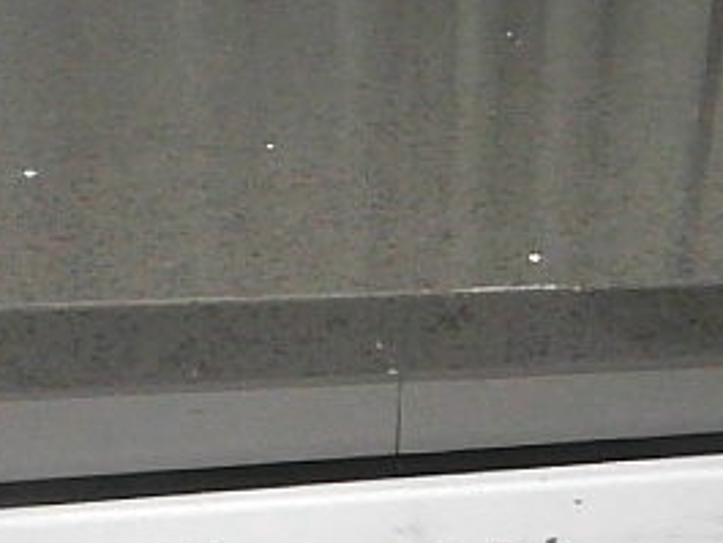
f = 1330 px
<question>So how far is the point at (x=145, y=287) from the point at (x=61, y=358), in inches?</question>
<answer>As the crow flies, the point at (x=145, y=287) to the point at (x=61, y=358) is 1.8 in.</answer>
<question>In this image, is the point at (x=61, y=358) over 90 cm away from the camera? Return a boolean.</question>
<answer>false</answer>
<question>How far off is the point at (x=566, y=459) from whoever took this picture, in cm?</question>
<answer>The point at (x=566, y=459) sits 63.2 cm from the camera.</answer>
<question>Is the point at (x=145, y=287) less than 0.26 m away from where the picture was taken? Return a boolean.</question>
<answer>false</answer>
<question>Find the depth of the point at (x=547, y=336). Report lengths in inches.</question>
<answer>The z-distance from the camera to the point at (x=547, y=336) is 23.4 in.</answer>
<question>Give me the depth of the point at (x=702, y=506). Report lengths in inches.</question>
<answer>Measured from the camera, the point at (x=702, y=506) is 23.5 in away.</answer>
